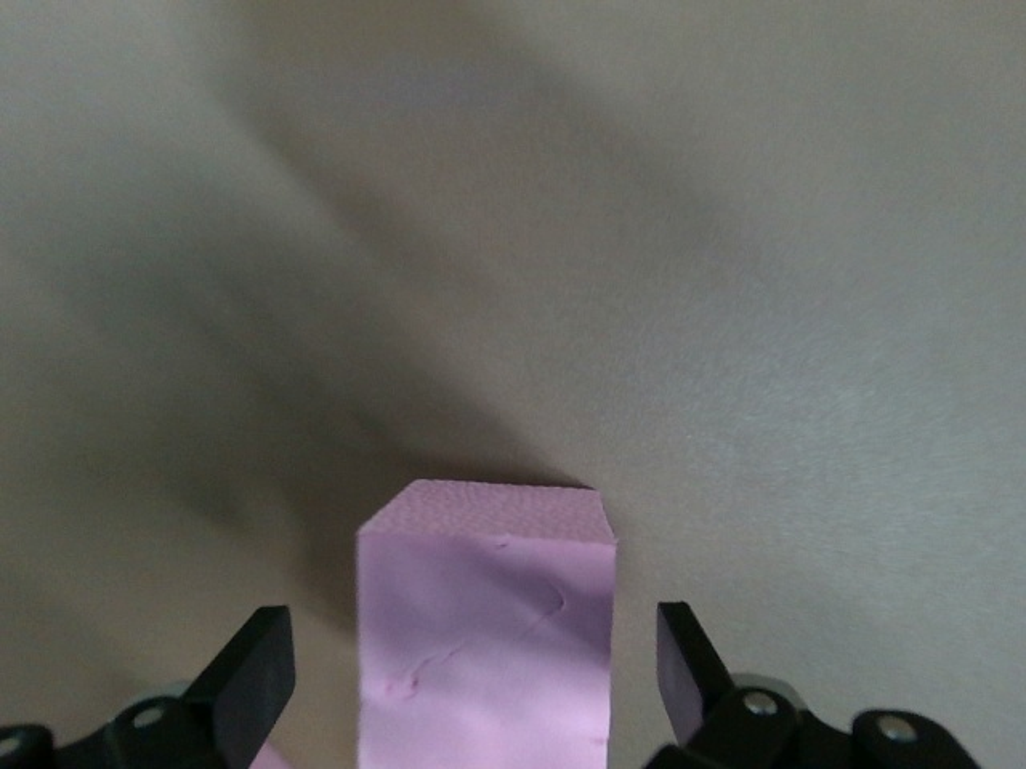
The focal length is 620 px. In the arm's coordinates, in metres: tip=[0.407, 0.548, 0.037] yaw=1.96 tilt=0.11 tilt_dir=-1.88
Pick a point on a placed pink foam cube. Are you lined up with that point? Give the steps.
Placed pink foam cube: pixel (486, 580)
Going straight down, the gripper lands at: (475, 612)
Error right in the picture ≈ 0.006 m
Error up in the picture ≈ 0.017 m
Picture right, in the arm's axes = (cos(yaw), sin(yaw)) = (cos(1.96), sin(1.96)) = (-0.379, 0.925)
Picture up, in the arm's axes = (-sin(yaw), cos(yaw)) = (-0.925, -0.379)
Move = error right × picture right + error up × picture up = 0.006 × (-0.379, 0.925) + 0.017 × (-0.925, -0.379) = (-0.018, -0.001) m
Target = tip + move = (0.407, 0.548) + (-0.018, -0.001) = (0.389, 0.547) m
Distance to move = √((-0.018)² + (-0.001)²) = 0.018 m
Lined up (within 0.02 m)? 0.018 < 0.02, so yes
